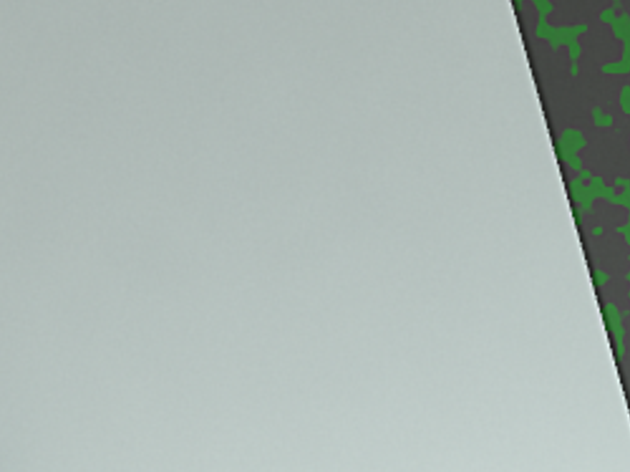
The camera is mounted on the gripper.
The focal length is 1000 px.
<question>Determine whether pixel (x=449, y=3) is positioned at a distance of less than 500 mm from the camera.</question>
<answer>yes</answer>
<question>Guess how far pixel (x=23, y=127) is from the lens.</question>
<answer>253 mm</answer>
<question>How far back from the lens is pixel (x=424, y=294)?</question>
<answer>256 mm</answer>
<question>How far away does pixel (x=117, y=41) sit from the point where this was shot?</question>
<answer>247 mm</answer>
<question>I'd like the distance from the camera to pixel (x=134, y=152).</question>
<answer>253 mm</answer>
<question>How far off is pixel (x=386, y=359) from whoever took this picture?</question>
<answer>261 mm</answer>
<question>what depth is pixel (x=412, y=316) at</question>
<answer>258 mm</answer>
